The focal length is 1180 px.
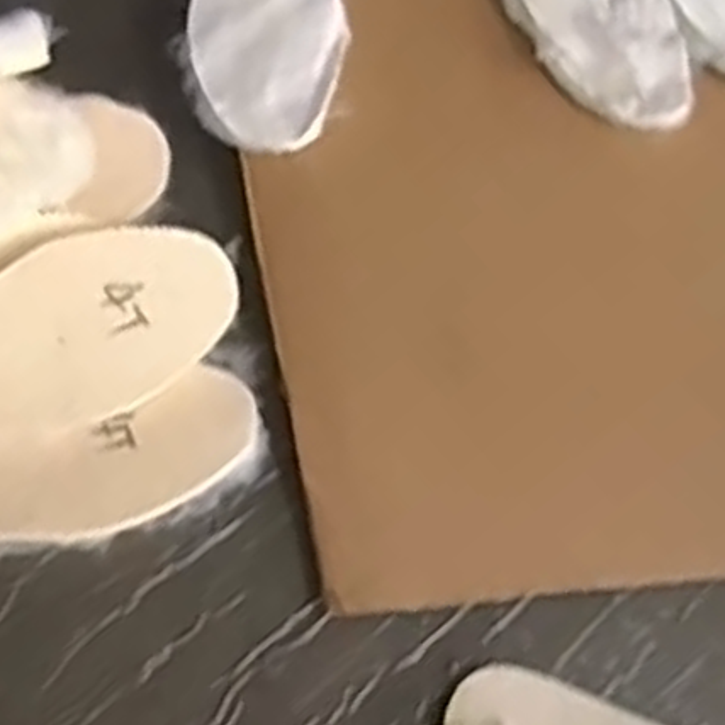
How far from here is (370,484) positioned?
607mm

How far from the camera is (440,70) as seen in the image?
701 millimetres

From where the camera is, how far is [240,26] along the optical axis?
0.697 meters

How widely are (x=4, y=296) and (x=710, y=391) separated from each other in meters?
0.368

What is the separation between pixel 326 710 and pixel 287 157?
30.5 centimetres

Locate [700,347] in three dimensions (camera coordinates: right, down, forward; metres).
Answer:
(0.177, -0.008, 0.643)

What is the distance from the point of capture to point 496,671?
571 millimetres

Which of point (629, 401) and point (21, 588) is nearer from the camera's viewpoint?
point (21, 588)

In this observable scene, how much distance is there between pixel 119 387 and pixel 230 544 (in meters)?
0.097

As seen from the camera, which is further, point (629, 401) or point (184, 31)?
point (184, 31)

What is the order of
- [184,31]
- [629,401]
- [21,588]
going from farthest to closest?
1. [184,31]
2. [629,401]
3. [21,588]

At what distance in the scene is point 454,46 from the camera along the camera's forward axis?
712mm

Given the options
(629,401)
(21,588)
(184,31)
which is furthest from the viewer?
(184,31)

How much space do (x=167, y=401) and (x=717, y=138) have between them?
1.169ft

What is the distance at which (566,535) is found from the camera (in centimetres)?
61.0

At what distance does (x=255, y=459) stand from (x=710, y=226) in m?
0.287

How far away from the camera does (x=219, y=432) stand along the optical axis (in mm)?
597

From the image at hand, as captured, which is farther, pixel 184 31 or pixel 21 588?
pixel 184 31

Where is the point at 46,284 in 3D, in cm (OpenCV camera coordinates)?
(-16.0, -4.0, 58.3)

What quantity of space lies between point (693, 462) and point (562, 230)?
14.3 centimetres

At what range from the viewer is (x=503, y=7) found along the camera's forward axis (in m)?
0.731

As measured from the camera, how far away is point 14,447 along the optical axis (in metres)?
0.576

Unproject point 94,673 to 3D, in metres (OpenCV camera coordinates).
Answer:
(-0.128, 0.148, 0.549)
